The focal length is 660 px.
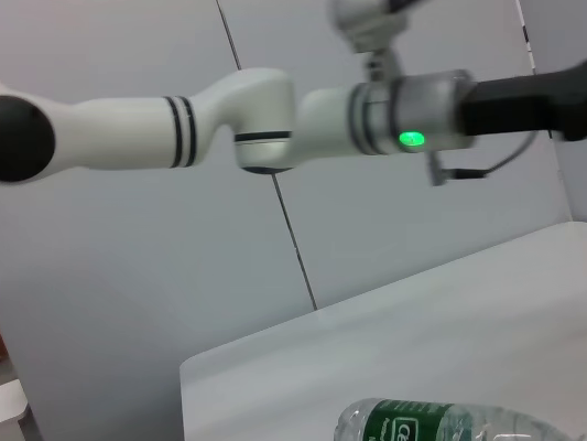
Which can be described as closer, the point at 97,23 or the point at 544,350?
the point at 544,350

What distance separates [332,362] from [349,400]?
0.108m

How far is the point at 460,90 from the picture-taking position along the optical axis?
515 mm

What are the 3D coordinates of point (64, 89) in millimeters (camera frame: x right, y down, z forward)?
(-284, -162, 842)

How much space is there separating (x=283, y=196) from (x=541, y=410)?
49.2 centimetres

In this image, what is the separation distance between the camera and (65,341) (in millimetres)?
879

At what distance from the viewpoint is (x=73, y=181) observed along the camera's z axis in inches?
33.75

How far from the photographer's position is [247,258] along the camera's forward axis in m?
0.911

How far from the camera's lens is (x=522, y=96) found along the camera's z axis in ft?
1.603

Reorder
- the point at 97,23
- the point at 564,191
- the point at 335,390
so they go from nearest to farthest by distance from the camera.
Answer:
the point at 335,390 → the point at 97,23 → the point at 564,191

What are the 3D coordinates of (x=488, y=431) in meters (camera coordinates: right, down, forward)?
(0.118, 0.128, 0.404)

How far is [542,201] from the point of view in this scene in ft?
3.201

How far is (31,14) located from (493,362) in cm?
66.5

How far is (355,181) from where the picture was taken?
92.7 cm

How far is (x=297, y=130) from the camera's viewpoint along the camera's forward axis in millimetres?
596

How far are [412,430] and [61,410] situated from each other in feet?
1.985

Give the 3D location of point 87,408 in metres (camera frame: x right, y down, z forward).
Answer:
(-0.273, 0.249, 0.895)

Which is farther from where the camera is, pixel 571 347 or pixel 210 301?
pixel 210 301

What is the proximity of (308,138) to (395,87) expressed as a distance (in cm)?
9.1

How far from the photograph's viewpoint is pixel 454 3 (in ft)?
3.008

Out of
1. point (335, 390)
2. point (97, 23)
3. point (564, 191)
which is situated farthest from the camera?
point (564, 191)

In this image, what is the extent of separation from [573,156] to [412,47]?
269 millimetres

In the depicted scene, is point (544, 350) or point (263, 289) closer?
point (544, 350)
